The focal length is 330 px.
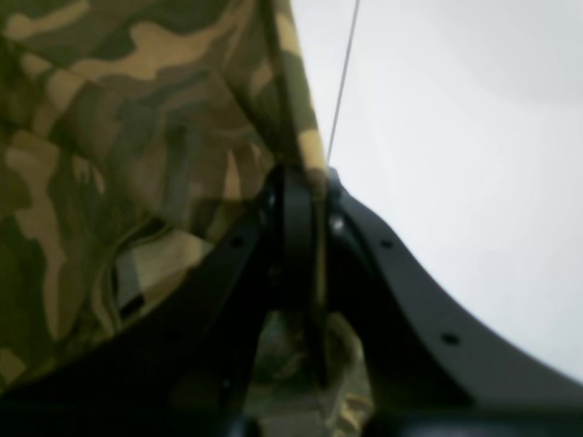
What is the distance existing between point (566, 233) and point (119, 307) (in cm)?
23.2

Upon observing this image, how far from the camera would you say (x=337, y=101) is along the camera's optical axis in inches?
6.31

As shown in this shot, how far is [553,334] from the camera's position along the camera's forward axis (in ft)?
0.63

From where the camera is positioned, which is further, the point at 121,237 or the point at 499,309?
the point at 499,309

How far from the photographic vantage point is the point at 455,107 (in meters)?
0.17

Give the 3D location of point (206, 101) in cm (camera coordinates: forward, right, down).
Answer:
(13.5, -3.4, -4.7)

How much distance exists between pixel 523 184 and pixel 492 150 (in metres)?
0.03

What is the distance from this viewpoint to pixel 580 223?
0.18 metres

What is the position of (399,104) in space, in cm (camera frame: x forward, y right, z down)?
(16.2, 5.4, -5.7)

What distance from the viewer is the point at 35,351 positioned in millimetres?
139

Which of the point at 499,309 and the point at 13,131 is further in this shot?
the point at 499,309

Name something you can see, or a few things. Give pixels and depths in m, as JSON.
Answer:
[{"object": "cloth", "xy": [72, 152], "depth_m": 0.134}]

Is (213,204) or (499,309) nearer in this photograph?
(213,204)

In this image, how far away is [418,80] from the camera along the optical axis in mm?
161

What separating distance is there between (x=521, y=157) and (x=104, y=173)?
0.659ft

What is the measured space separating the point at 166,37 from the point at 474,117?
5.85 inches

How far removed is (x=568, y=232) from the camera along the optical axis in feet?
0.59

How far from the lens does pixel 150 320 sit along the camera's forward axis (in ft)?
0.20
